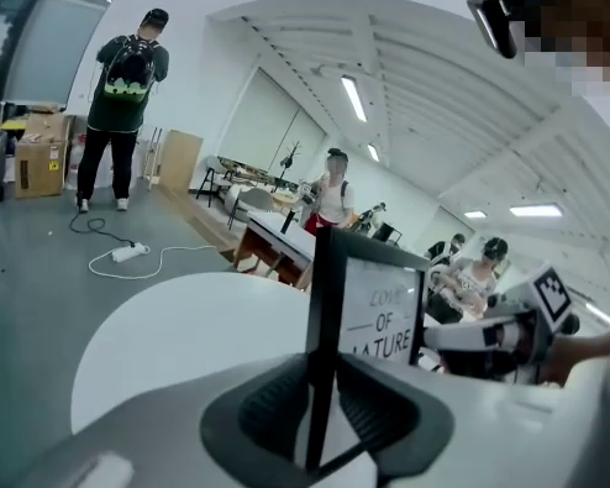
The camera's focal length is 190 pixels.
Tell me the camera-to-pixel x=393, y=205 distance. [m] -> 5.13
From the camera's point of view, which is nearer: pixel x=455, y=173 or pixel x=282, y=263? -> pixel x=282, y=263
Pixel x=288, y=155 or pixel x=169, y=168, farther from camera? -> pixel x=288, y=155
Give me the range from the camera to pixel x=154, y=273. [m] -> 1.03
